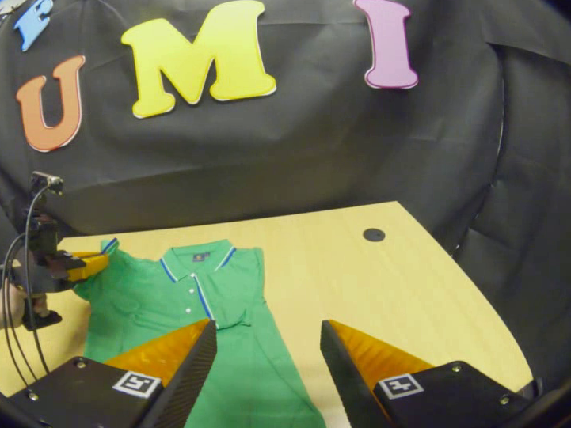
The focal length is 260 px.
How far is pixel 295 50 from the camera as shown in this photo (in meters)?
0.46

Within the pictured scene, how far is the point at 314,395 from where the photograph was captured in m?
0.26

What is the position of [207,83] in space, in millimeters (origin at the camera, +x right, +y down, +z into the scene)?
(-172, -336, 480)

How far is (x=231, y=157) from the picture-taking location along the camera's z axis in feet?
1.90

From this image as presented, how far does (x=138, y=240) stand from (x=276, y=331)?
19.35 inches

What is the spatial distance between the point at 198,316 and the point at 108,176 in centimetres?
49.2

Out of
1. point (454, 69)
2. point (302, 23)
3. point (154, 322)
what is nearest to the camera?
point (154, 322)

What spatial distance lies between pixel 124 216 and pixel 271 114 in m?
0.53

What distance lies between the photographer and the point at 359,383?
7.6 cm

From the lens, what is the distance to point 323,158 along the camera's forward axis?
60.7 cm

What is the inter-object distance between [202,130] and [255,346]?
518mm

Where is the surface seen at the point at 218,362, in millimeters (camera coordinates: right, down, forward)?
(-99, 259, 314)

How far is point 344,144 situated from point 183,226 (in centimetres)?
50.7

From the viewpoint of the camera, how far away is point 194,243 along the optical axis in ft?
1.98

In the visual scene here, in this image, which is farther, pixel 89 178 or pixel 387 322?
pixel 89 178

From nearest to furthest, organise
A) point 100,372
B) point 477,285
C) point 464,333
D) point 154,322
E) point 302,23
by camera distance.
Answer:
point 100,372, point 464,333, point 154,322, point 302,23, point 477,285

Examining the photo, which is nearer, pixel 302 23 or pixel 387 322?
pixel 387 322

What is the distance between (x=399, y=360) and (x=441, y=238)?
85.1cm

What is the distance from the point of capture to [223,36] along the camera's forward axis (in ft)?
1.39

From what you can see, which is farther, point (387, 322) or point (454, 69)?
point (454, 69)

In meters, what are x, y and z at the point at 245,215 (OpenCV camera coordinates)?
(-0.110, 0.005, 0.686)

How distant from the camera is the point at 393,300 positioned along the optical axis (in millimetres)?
398

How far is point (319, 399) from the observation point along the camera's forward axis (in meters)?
0.25
